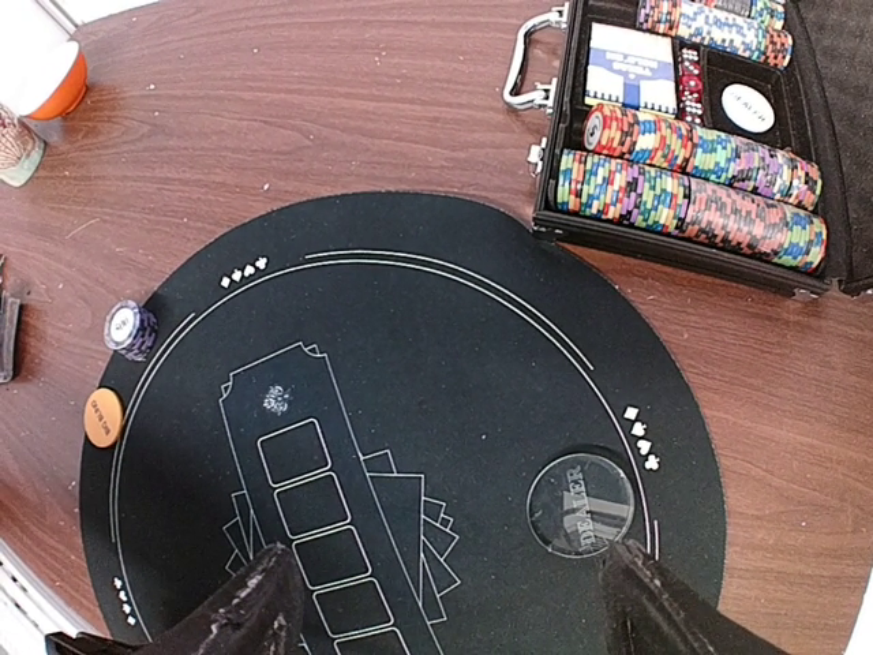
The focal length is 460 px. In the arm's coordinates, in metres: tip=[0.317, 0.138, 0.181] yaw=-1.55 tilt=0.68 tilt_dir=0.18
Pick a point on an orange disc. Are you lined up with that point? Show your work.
Orange disc: pixel (104, 415)
Spot straight below the gripper: (489, 494)
Gap right in the picture ≈ -0.301 m
Gap up in the picture ≈ 0.042 m
Picture right, in the arm's axes = (cos(yaw), sin(yaw)) = (cos(-1.55), sin(-1.55)) = (0.021, -1.000)
Picture up, in the arm's axes = (-sin(yaw), cos(yaw)) = (1.000, 0.021)
Move = gap right × picture right + gap up × picture up = -0.301 × (0.021, -1.000) + 0.042 × (1.000, 0.021) = (0.036, 0.302) m
New position = tip + move = (0.317, 0.138) + (0.036, 0.302) = (0.353, 0.440) m
Distance to move = √(0.036² + 0.302²) = 0.304 m
Lined up (within 0.02 m)? 0.304 ≥ 0.02, so no
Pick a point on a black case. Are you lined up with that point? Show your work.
Black case: pixel (795, 92)
Spot straight below the gripper: (489, 494)
Gap right in the picture ≈ 0.264 m
Gap up in the picture ≈ 0.267 m
Picture right, in the arm's axes = (cos(yaw), sin(yaw)) = (cos(-1.55), sin(-1.55)) = (0.021, -1.000)
Picture up, in the arm's axes = (-sin(yaw), cos(yaw)) = (1.000, 0.021)
Move = gap right × picture right + gap up × picture up = 0.264 × (0.021, -1.000) + 0.267 × (1.000, 0.021) = (0.273, -0.258) m
New position = tip + move = (0.317, 0.138) + (0.273, -0.258) = (0.590, -0.120) m
Distance to move = √(0.273² + (-0.258)²) = 0.376 m
Lined up (within 0.02 m)? 0.376 ≥ 0.02, so no
